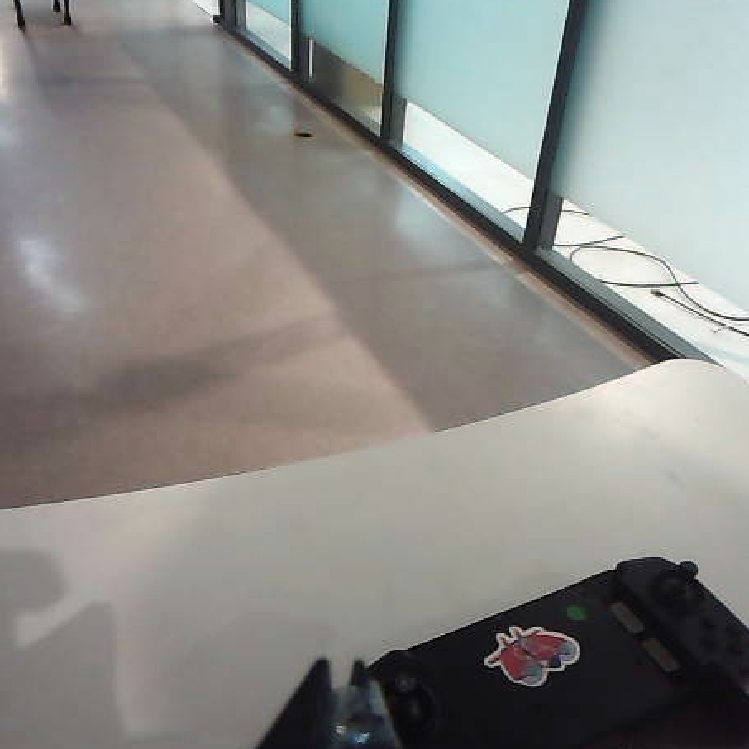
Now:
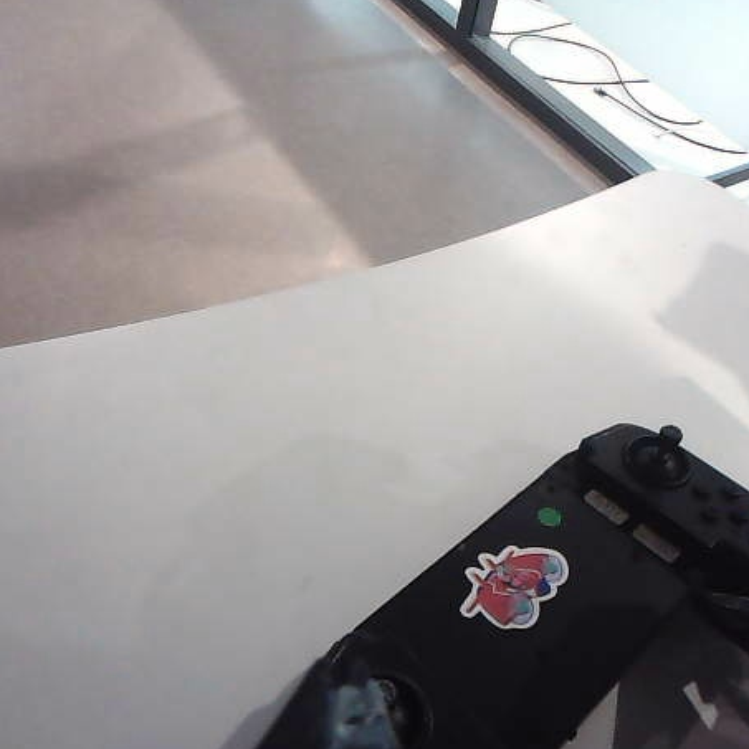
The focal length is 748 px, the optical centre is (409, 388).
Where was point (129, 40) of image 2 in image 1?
[242, 259]
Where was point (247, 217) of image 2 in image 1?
[332, 403]
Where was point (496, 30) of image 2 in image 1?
[559, 243]
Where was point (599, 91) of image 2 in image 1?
[656, 292]
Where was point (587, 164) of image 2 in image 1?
[648, 356]
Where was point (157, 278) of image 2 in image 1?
[251, 456]
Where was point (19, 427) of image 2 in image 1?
[162, 545]
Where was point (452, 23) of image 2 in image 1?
[518, 239]
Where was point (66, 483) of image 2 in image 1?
[194, 587]
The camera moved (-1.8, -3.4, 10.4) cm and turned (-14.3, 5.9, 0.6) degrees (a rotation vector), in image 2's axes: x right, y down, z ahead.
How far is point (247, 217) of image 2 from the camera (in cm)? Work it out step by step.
Match in image 1: (332, 403)
Lens distortion: small
Without the rotation = (332, 403) rotated by (14.3, -5.9, -0.6) degrees = (249, 213)
Parallax in y = 213 - 217 = -4 px, too small to triangulate
Depth by eye ≈ 156.1 cm
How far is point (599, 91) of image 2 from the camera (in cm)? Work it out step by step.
Match in image 1: (656, 292)
Lens distortion: small
Without the rotation = (656, 292) rotated by (14.3, -5.9, -0.6) degrees = (584, 95)
Parallax in x = 584 - 599 = -15 px
Pixels from centre = 584 - 409 = 175 px
Depth = (focal length × move right - pixels from centre × move ahead) / parallax = (748 × (-1.8) - 175 × 10.4) / (-15) = (-1346.4 - 1820) / (-15) = -3166.4 / (-15) = 211.1 cm
